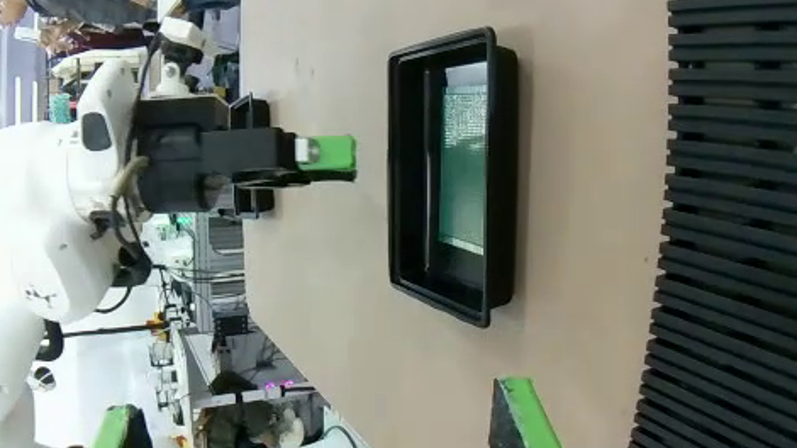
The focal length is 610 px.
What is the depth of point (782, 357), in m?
0.20
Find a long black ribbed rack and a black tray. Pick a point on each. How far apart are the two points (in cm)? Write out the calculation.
Long black ribbed rack: pixel (763, 404), depth ~ 20.9 cm
Black tray: pixel (455, 82), depth ~ 44.6 cm
Difference across the image ~ 21.0 cm
Depth difference = 44.6 - 20.9 = 23.7 cm
Straight-line distance = sqrt(difference across the image**2 + depth difference**2) = sqrt(21.0**2 + 23.7**2) = 31.7 cm
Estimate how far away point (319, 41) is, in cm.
69.4
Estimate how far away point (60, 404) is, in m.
2.51
